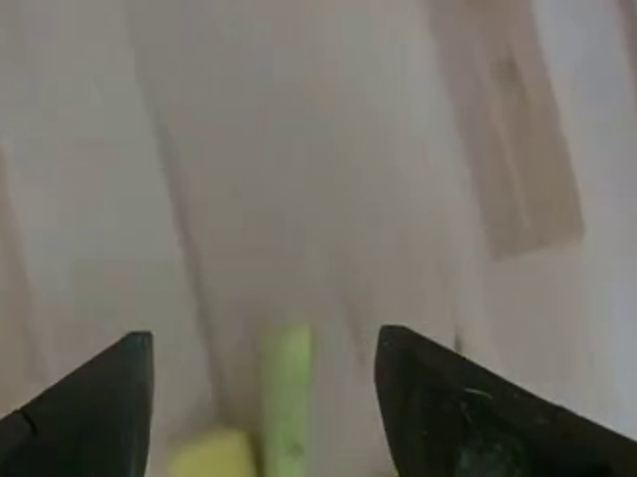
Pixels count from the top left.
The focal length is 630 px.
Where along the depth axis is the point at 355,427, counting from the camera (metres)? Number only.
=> 0.187
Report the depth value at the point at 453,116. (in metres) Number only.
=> 0.207
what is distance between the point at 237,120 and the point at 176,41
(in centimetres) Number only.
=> 2.8
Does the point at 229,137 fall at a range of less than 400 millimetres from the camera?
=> Yep.
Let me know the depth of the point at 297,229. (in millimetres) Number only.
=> 184
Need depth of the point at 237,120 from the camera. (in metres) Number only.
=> 0.179
